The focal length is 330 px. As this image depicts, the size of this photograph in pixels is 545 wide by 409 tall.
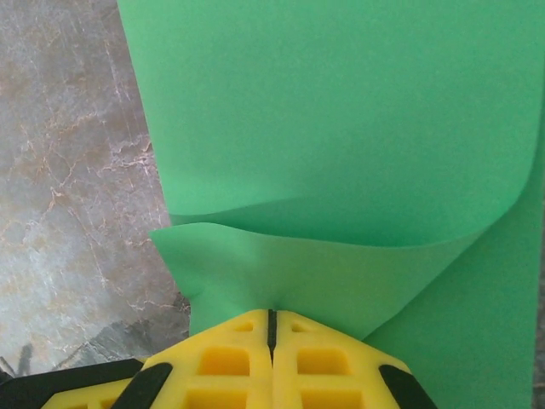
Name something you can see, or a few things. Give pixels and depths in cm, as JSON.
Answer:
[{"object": "paper", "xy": [341, 119], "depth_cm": 6.9}]

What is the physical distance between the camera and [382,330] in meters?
0.076

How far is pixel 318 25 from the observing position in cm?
6.7

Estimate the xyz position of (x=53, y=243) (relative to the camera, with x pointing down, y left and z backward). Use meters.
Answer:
(0.023, 0.126, -0.187)

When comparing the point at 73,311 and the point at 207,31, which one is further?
the point at 73,311

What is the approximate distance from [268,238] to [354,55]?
47 millimetres

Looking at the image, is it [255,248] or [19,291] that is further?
[19,291]

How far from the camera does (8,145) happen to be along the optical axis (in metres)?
0.191

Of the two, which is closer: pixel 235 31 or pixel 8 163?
pixel 235 31

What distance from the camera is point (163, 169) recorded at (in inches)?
4.21

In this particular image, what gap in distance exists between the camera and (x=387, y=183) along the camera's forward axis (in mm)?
66

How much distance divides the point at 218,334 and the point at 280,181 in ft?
0.127

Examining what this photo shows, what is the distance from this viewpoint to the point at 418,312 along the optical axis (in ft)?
0.227

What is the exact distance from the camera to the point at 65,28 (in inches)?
4.86

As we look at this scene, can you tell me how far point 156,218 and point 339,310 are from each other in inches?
2.84

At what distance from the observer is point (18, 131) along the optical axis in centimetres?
17.6

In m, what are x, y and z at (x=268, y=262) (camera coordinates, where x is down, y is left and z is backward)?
(0.016, 0.002, -0.088)

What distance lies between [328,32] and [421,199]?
3.8cm
